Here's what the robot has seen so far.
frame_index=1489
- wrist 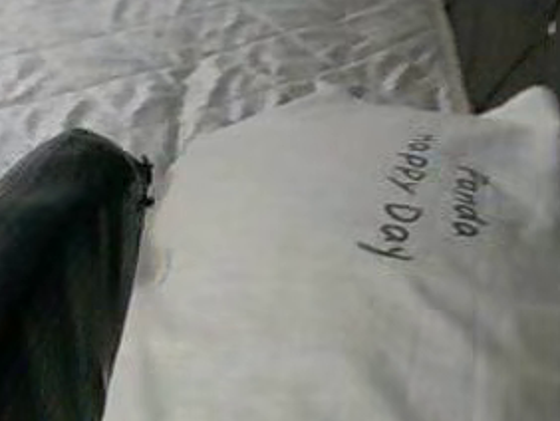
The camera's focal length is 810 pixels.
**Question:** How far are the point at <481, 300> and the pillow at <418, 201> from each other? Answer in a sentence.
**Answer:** The distance is about 8.8 centimetres.

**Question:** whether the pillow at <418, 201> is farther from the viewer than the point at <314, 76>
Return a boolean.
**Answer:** False

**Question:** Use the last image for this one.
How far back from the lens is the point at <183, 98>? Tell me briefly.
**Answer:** Close to 86.3 centimetres.

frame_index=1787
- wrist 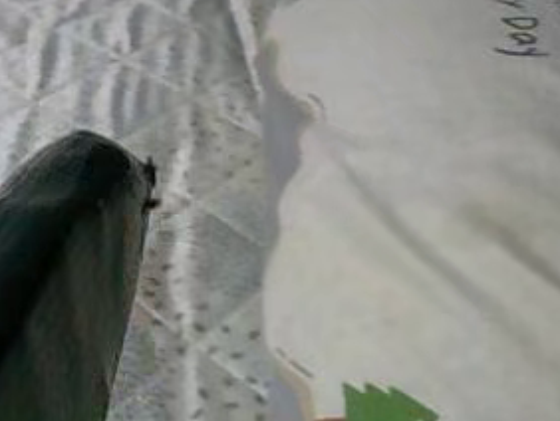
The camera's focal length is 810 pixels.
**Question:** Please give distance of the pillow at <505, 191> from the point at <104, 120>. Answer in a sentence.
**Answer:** I'd say 41.8 centimetres.

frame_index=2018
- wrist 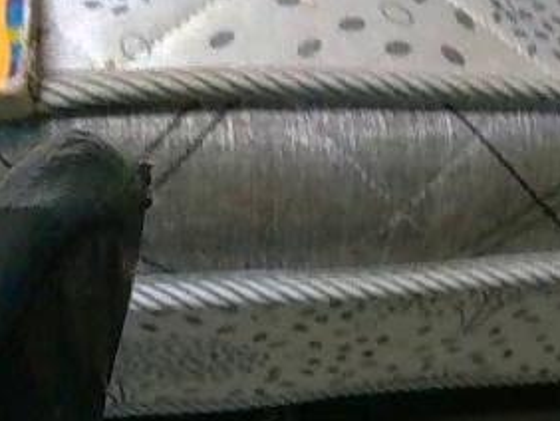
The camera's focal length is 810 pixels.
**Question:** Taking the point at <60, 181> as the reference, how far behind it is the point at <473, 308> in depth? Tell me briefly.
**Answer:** 23.1 centimetres, approximately.

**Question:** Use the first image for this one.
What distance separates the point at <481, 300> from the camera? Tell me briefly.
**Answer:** About 42.1 centimetres from the camera.

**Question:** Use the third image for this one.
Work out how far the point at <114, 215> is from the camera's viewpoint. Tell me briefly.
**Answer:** Around 8.8 centimetres.

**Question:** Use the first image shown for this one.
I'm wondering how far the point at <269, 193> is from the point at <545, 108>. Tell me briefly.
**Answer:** Close to 23.8 centimetres.

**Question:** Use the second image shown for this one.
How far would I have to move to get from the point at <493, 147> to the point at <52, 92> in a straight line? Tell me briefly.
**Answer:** approx 45.9 centimetres

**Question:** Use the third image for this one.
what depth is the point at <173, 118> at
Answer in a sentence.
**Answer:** I'd say 23.7 centimetres.

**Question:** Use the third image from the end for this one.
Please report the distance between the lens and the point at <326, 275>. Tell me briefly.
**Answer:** 43.6 centimetres or so.

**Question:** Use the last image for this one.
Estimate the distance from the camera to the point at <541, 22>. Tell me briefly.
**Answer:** Somewhere near 26.7 centimetres.

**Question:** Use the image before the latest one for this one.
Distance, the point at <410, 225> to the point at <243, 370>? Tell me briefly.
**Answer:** About 18.0 centimetres, straight-line.

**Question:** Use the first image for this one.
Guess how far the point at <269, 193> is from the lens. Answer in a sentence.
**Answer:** It's 49.1 centimetres away.

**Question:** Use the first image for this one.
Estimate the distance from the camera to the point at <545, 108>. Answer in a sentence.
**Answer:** That's 59.1 centimetres.

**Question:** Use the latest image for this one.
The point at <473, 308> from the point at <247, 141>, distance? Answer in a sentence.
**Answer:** My estimate is 12.8 centimetres.

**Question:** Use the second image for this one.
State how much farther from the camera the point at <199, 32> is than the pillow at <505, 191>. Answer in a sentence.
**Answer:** It's 41.6 centimetres deeper.

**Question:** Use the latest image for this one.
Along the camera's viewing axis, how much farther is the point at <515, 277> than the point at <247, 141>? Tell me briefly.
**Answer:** Around 4.3 centimetres, I think.

